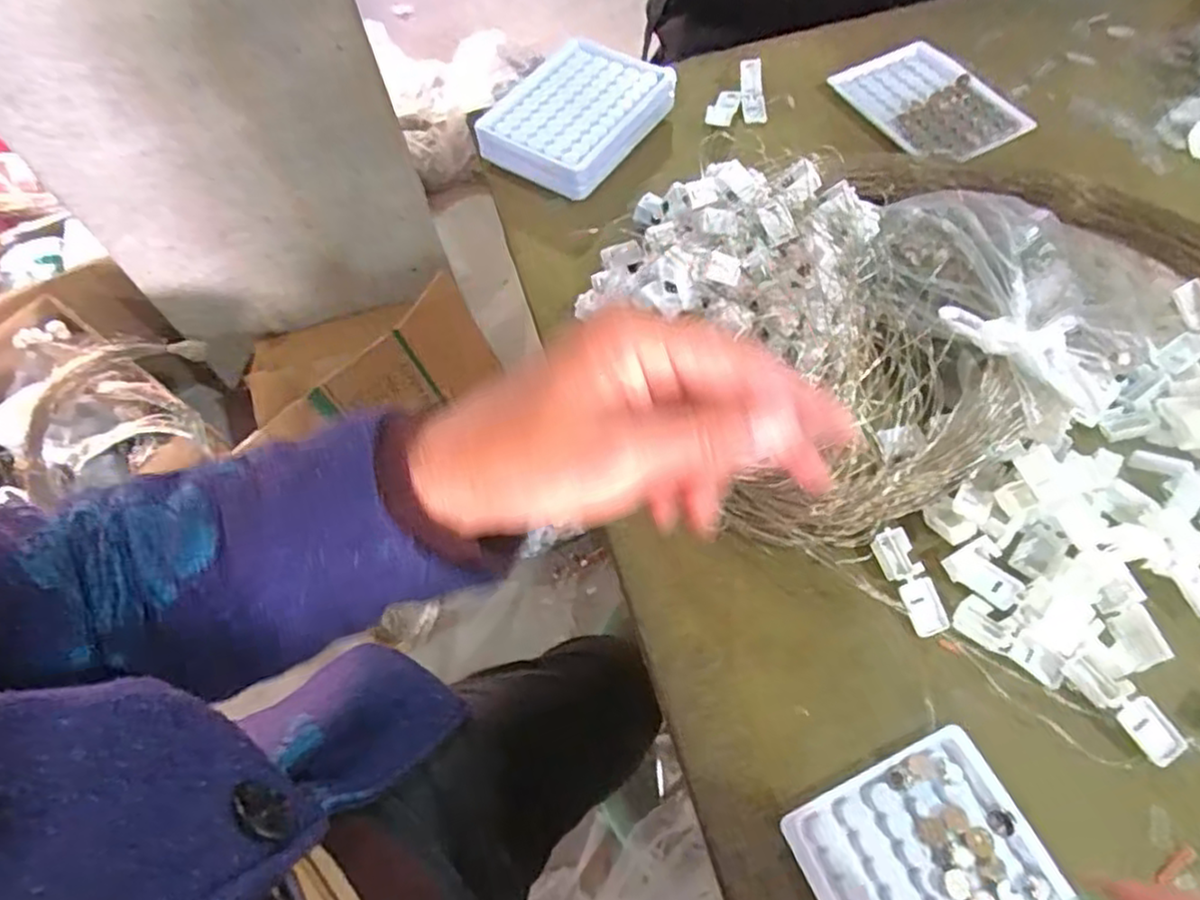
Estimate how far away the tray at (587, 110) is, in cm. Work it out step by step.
Edges: (479, 152), (675, 72)
Actual size ≈ 16.2 cm
Apparent size = √((675 − 479)² + (152 − 72)²) = 212 px
Focal length ≈ 700 px
Distance from the camera = focal length × actual size / apparent size = 700 × 16.2 / 212 = 53.5 cm
